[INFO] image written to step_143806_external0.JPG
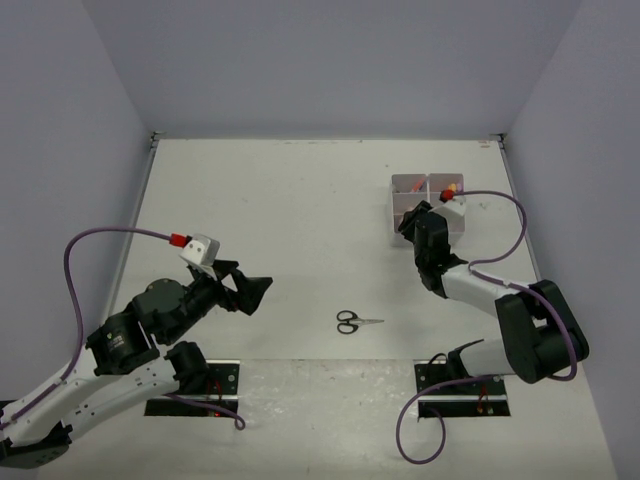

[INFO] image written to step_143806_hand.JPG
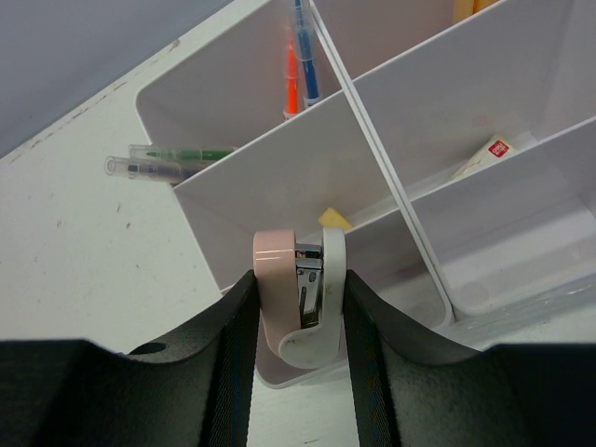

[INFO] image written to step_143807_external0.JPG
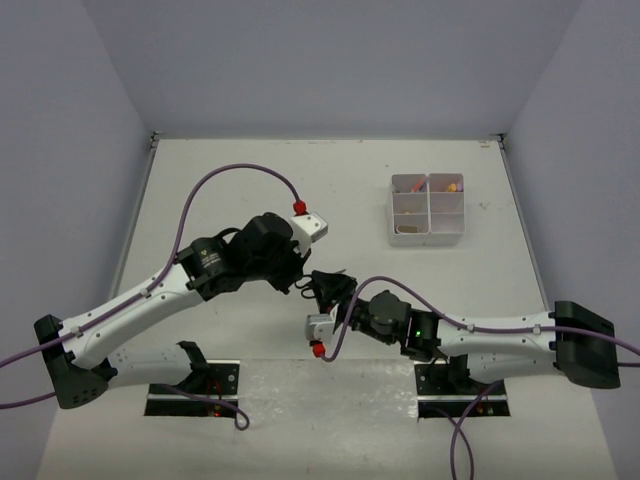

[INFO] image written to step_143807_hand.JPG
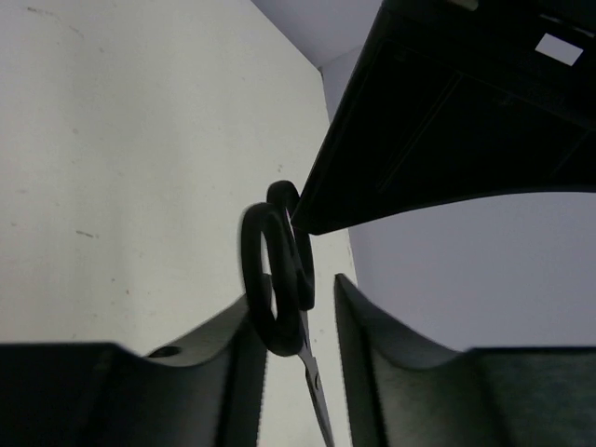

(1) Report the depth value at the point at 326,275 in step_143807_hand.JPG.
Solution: Roughly 61.7 cm from the viewpoint.
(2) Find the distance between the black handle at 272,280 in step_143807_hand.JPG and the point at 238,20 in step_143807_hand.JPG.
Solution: They're about 57.2 cm apart.
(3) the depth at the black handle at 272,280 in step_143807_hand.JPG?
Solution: I'd estimate 11.5 cm.
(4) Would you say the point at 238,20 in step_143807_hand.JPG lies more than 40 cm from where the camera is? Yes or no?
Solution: Yes.
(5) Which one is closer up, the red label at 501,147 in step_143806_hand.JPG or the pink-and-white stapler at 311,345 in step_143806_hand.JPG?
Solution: Going with the pink-and-white stapler.
